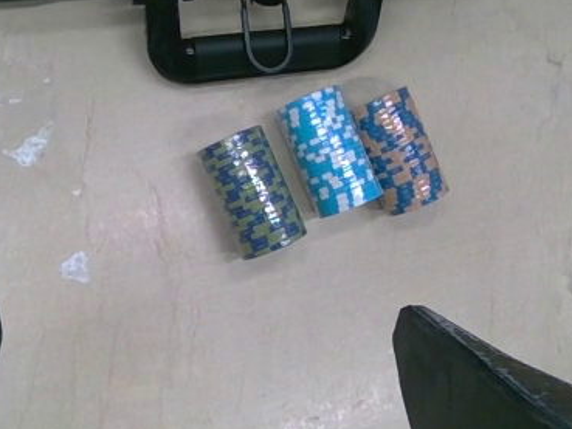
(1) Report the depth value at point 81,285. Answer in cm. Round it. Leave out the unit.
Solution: 36
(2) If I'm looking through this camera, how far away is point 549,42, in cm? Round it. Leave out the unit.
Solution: 47
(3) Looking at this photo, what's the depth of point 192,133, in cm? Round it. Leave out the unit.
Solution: 39
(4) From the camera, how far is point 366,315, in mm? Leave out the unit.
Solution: 418
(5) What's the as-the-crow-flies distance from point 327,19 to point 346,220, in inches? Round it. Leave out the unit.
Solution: 5
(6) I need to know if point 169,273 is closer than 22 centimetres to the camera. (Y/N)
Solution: N
